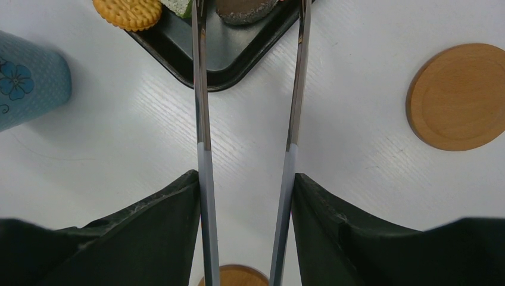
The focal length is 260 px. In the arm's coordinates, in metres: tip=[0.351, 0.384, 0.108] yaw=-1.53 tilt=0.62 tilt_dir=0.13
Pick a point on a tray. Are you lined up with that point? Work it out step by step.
Tray: pixel (239, 44)
Spot straight below the gripper: (254, 136)
Offset right in the image ≈ -0.014 m
Offset up in the image ≈ 0.081 m
Image right, in the arm's axes = (cos(yaw), sin(yaw)) = (cos(-1.53), sin(-1.53)) = (0.041, -0.999)
Image up, in the arm's axes = (-sin(yaw), cos(yaw)) = (0.999, 0.041)
Move = offset right × image right + offset up × image up = -0.014 × (0.041, -0.999) + 0.081 × (0.999, 0.041) = (0.080, 0.017) m
Target = tip + move = (0.351, 0.384) + (0.080, 0.017) = (0.431, 0.401) m
Distance to move = √(0.080² + 0.017²) = 0.082 m
Lined up (within 0.02 m)? 0.082 ≥ 0.02, so no
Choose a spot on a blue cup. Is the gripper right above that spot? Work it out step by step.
Blue cup: pixel (36, 80)
Spot straight below the gripper: (254, 136)
Offset right in the image ≈ -0.157 m
Offset up in the image ≈ 0.050 m
Image right, in the arm's axes = (cos(yaw), sin(yaw)) = (cos(-1.53), sin(-1.53)) = (0.041, -0.999)
Image up, in the arm's axes = (-sin(yaw), cos(yaw)) = (0.999, 0.041)
Move = offset right × image right + offset up × image up = -0.157 × (0.041, -0.999) + 0.050 × (0.999, 0.041) = (0.044, 0.159) m
Target = tip + move = (0.351, 0.384) + (0.044, 0.159) = (0.395, 0.543) m
Distance to move = √(0.044² + 0.159²) = 0.165 m
Lined up (within 0.02 m)? 0.165 ≥ 0.02, so no
